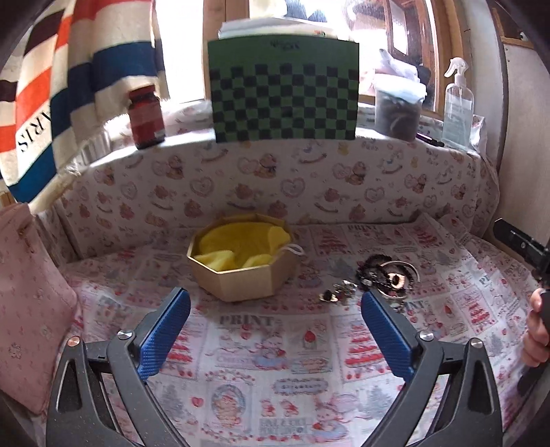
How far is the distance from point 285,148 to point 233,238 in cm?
13.8

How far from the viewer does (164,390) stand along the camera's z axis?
12.5 cm

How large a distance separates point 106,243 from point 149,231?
0.442 feet

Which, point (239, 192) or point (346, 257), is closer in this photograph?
point (346, 257)

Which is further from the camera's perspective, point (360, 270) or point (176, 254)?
point (176, 254)

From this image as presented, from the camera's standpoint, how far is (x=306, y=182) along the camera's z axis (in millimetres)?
299

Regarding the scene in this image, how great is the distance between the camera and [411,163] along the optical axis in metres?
0.277

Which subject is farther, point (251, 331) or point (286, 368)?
point (251, 331)

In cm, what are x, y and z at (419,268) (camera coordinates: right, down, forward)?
(20.2, 5.4, 23.9)

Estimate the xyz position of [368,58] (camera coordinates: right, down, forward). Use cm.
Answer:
(22.7, -41.0, 34.4)

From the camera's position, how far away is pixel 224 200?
0.309m

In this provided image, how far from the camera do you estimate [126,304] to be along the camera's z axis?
20.4 centimetres

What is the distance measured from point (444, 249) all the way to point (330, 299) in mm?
226

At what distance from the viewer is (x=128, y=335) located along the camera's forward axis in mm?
62

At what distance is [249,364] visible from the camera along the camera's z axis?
153 mm

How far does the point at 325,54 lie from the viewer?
0.557ft

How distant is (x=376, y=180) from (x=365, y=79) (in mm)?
286

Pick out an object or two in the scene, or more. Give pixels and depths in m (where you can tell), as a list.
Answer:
- folded cloth [237, 244]: 0.274 m
- printed cloth [275, 344]: 0.171 m
- ledge [275, 165]: 0.280 m
- octagonal box [241, 265]
- padded bag [28, 303]
